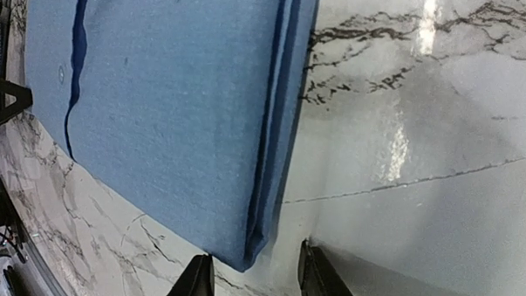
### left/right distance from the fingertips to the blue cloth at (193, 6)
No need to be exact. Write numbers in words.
Left two centimetres

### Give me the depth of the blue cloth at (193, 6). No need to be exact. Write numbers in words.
Ten centimetres

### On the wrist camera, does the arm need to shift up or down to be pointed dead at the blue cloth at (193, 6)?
Up

